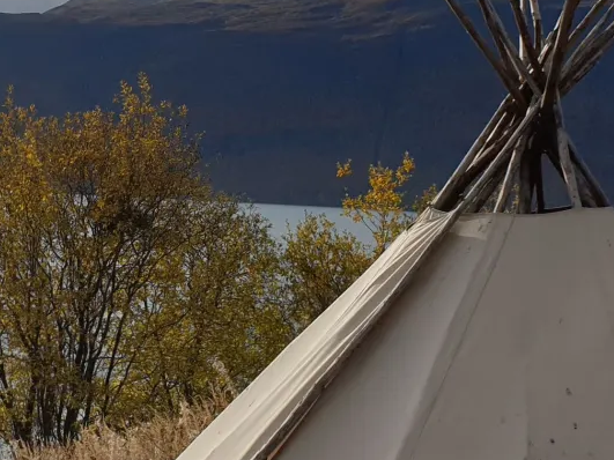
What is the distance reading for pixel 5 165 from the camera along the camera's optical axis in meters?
21.7

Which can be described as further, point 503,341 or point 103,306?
point 103,306

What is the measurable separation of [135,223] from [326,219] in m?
4.27

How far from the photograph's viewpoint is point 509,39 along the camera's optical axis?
7685mm

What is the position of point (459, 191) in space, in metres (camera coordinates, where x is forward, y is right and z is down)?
(7.28, 0.72, -0.18)

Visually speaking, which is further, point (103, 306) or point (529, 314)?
point (103, 306)

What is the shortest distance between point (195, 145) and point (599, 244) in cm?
1752

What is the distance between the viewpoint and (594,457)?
621cm

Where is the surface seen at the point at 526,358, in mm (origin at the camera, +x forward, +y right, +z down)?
(6427, 923, 566)

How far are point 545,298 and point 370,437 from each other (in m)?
0.99

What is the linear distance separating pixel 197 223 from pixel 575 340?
54.0 feet

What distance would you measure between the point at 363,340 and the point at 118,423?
16.6m

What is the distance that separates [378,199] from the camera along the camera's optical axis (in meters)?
24.4

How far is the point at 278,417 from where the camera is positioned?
6648mm

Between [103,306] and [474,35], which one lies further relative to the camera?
[103,306]

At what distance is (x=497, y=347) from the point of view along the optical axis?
647 centimetres

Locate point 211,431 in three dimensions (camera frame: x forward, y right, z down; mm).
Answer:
(7467, -498, 1063)

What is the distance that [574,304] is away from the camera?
6.59 m

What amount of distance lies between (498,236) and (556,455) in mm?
1101

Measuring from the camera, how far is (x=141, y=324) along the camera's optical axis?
76.7ft

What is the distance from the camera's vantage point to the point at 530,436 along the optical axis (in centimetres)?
620
